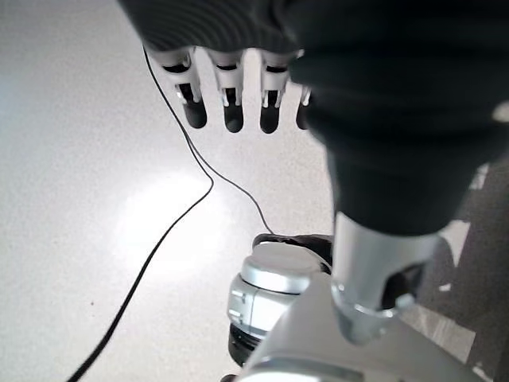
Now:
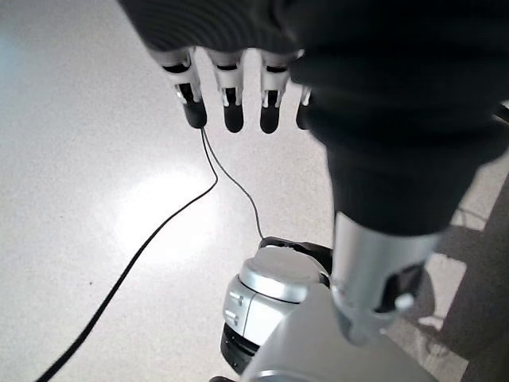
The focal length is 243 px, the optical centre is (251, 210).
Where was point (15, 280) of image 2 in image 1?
[19, 309]
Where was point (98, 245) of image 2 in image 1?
[95, 265]
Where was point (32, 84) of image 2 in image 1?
[10, 114]
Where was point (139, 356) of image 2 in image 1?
[148, 368]
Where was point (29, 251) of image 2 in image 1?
[29, 280]
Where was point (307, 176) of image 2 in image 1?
[292, 169]
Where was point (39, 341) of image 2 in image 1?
[50, 366]
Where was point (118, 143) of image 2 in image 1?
[102, 161]
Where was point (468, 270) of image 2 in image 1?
[465, 241]
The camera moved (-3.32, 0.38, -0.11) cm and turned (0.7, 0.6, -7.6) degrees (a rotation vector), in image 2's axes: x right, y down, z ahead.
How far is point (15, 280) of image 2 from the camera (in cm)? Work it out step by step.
Match in image 1: (19, 309)
Lens distortion: small
Without the rotation = (19, 309) rotated by (-0.7, -0.6, 7.6) degrees = (2, 281)
Disparity in x = 2 - 15 = -13 px
Pixels from centre = 2 - 251 = -249 px
Depth = (focal length * move right - pixels from centre * move ahead) / disparity = (243 * (-3.32) - (-249) * (-0.11)) / (-13) = (-806.76 - 27.39) / (-13) = -834.15 / (-13) = 64.2 cm
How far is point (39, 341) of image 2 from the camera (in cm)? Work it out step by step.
Match in image 1: (50, 366)
Lens distortion: small
Without the rotation = (50, 366) rotated by (-0.7, -0.6, 7.6) degrees = (25, 343)
Disparity in x = 25 - 39 = -14 px
Pixels from centre = 25 - 251 = -226 px
Depth = (focal length * move right - pixels from centre * move ahead) / disparity = (243 * (-3.32) - (-226) * (-0.11)) / (-14) = (-806.76 - 24.86) / (-14) = -831.62 / (-14) = 59.4 cm
